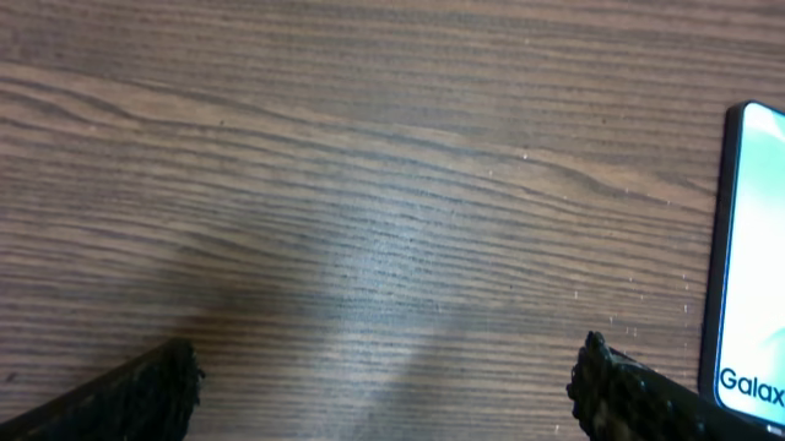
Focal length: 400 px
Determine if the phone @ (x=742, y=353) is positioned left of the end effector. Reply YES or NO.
NO.
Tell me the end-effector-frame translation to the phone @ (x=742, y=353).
16.0 cm to the right, 6.1 cm down, 6.5 cm forward.
